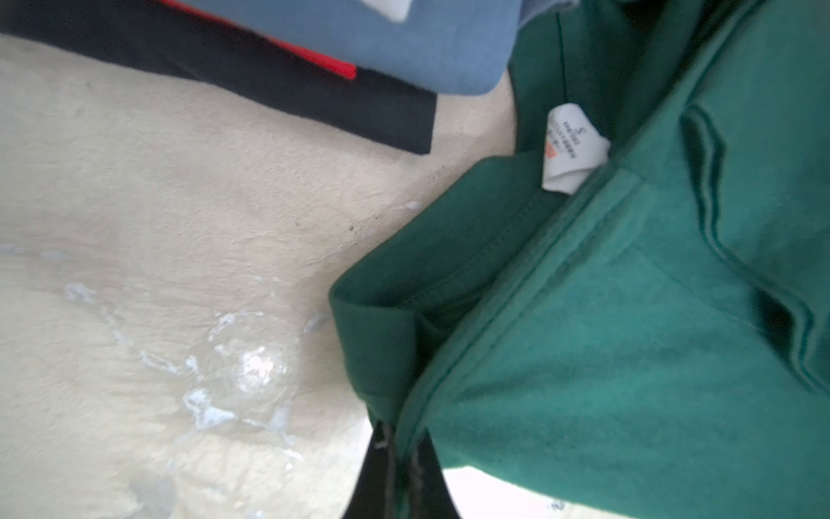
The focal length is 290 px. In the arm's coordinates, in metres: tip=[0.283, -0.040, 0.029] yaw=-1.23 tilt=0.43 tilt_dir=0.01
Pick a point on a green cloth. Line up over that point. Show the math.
Green cloth: at (598, 336)
Where the gripper would land: (391, 389)
Gap right in the image ≈ 0.069 m
Gap up in the image ≈ 0.023 m
Image right, in the arm's axes = (cos(yaw), sin(yaw)) = (cos(-1.23), sin(-1.23)) = (0.334, -0.942)
Image up, in the arm's axes = (-sin(yaw), cos(yaw)) = (0.942, 0.334)
Move = gap right × image right + gap up × image up = 0.069 × (0.334, -0.942) + 0.023 × (0.942, 0.334) = (0.045, -0.057) m
Goal = tip + move = (0.283, -0.040) + (0.045, -0.057) = (0.328, -0.097) m
Distance to move = √(0.045² + (-0.057)²) = 0.073 m
Already lined up (within 0.02 m)? 0.073 ≥ 0.02, so no
